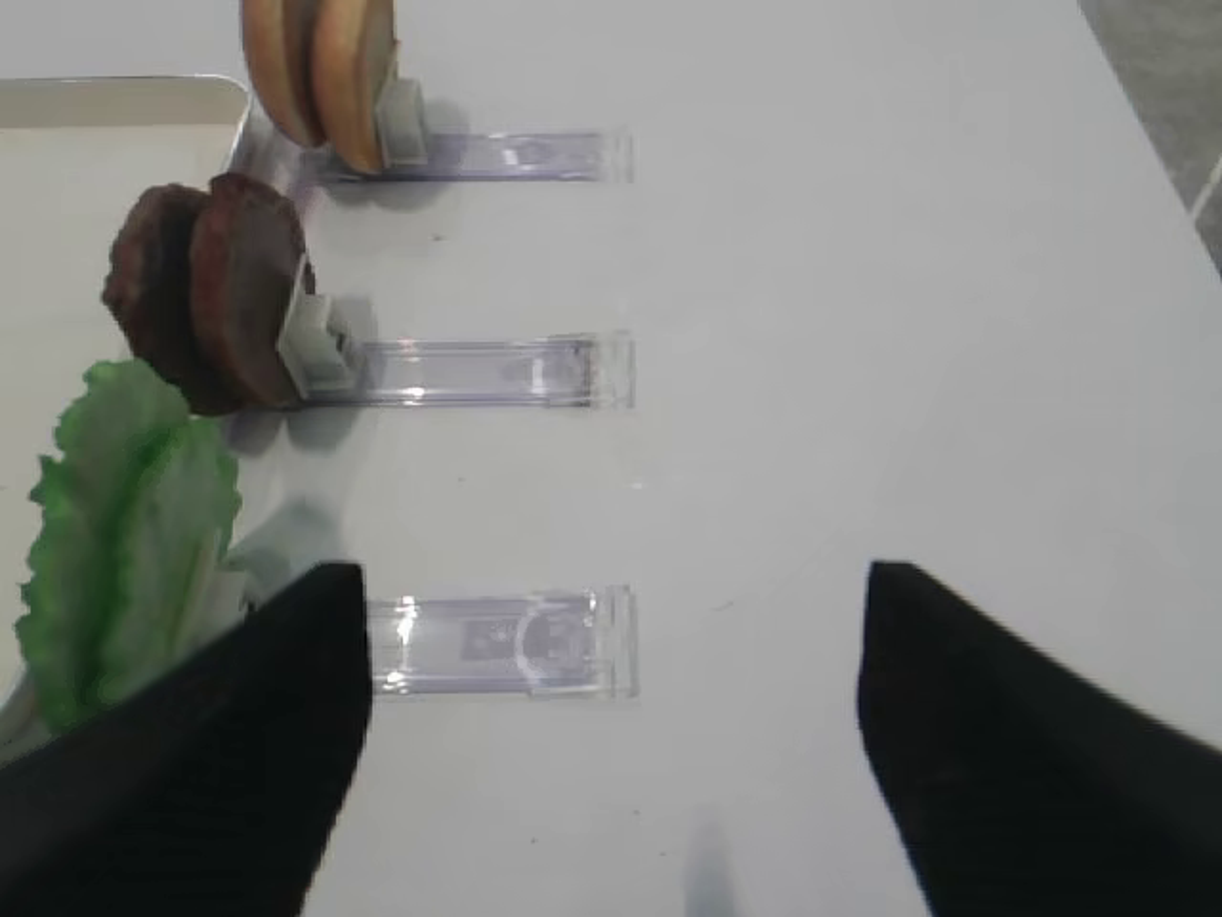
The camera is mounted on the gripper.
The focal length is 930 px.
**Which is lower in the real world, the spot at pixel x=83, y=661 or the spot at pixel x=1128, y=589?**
The spot at pixel x=1128, y=589 is lower.

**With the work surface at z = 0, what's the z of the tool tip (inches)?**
I'd estimate 7.9 inches.

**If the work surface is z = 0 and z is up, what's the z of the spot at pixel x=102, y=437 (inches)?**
It's 4.6 inches up.

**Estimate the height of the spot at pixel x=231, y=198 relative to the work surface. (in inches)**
Its height is 3.7 inches.

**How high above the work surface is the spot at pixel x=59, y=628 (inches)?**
It's 4.2 inches up.

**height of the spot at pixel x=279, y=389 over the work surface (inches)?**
Its height is 1.1 inches.

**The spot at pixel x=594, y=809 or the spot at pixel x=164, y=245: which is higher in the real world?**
It's the spot at pixel x=164, y=245.

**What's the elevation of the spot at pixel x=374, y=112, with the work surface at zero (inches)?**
It's 1.9 inches up.

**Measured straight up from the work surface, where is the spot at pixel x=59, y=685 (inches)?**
Its height is 3.7 inches.

